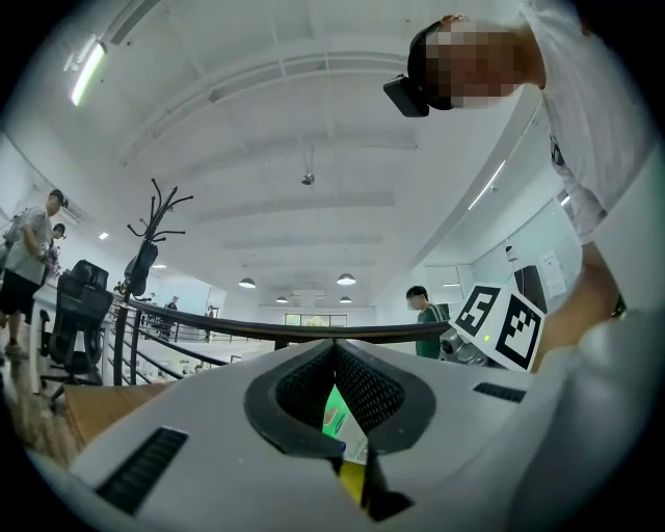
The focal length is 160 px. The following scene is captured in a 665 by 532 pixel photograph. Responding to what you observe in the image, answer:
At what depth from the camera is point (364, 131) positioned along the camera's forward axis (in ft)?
7.056

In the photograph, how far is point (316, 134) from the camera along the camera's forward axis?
221.2 cm

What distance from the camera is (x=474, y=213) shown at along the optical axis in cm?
274.9

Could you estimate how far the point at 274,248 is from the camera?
5.336 m

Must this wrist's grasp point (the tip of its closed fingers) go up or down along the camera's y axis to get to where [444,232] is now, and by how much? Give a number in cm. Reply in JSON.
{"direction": "up", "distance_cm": 60.0}

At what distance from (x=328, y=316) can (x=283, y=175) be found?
246.81 inches

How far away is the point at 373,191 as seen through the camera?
340.8 cm

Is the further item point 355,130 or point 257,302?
point 257,302

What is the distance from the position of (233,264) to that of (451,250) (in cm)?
794.5

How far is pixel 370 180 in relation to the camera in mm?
3127

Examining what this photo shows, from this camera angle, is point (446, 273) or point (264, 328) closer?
point (264, 328)

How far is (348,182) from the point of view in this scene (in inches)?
125.83

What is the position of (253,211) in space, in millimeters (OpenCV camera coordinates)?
(-2232, -1498, 3922)

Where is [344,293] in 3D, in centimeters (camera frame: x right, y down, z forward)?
(49.0, 135.2, 759.4)

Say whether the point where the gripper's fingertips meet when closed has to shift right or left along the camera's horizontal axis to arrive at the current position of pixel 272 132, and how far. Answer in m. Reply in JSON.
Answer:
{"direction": "left", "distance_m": 1.056}

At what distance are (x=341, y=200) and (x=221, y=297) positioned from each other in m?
6.850

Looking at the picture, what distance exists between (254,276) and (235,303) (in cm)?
165.1

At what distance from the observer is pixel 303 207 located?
3817 mm

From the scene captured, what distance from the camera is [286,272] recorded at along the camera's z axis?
6641mm

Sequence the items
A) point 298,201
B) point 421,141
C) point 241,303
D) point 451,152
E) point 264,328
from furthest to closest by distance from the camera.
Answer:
point 241,303 → point 298,201 → point 421,141 → point 451,152 → point 264,328

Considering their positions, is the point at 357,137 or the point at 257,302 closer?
the point at 357,137

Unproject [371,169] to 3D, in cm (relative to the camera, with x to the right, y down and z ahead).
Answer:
(75.6, -196.6, 288.7)

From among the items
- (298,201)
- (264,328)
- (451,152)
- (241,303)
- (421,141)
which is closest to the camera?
(264,328)

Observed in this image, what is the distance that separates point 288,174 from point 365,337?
340.8 cm

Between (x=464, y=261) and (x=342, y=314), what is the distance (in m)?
5.512

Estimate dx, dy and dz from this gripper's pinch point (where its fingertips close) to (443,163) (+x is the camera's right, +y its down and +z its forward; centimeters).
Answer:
(153.5, -150.9, 163.4)

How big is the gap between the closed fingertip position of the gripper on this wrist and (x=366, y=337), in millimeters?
605
